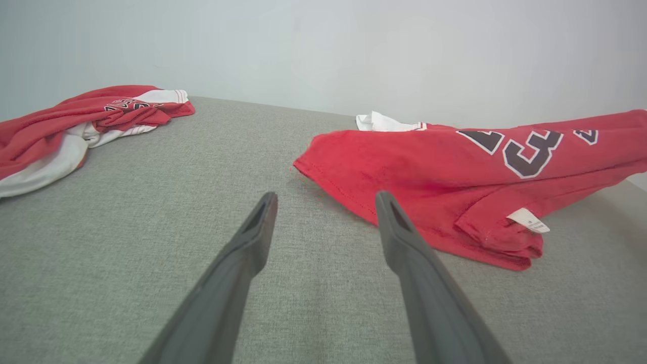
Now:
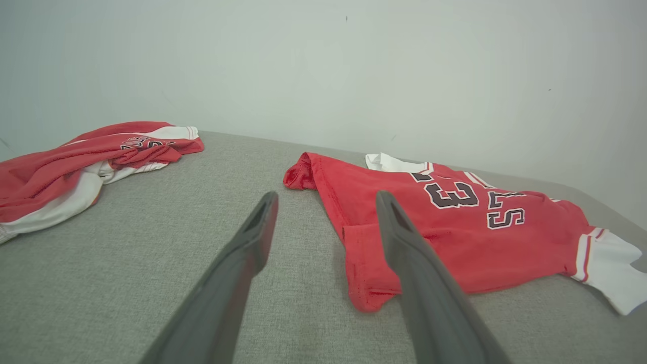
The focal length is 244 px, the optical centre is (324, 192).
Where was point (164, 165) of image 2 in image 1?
[152, 127]
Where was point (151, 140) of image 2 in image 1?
[138, 102]
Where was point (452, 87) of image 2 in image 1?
[457, 46]
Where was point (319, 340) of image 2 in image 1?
[320, 295]
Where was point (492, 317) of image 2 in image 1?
[498, 272]
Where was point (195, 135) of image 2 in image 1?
[184, 99]
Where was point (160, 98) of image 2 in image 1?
[147, 64]
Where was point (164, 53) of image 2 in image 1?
[147, 13]
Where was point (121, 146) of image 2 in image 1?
[105, 108]
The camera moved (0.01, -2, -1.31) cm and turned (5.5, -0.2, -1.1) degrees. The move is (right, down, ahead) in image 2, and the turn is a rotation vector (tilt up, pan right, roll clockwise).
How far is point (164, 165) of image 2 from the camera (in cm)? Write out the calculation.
Match in image 1: (152, 127)
Lens distortion: small
With the camera's turn undone = (152, 127) rotated by (-5.5, 0.2, 1.1) degrees = (158, 148)
Disparity in y = 148 - 165 = -17 px
Pixels from centre = 148 - 192 = -44 px
Depth = (focal length * move down - pixels from centre * move ahead) / disparity = (244 * (-2) - (-44) * (-1.31)) / (-17) = (-488 - 57.64) / (-17) = -545.64 / (-17) = 32.1 cm
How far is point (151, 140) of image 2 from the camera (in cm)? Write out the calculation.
Match in image 1: (138, 102)
Lens distortion: too large to triangulate
Estimated depth ~ 33.4 cm
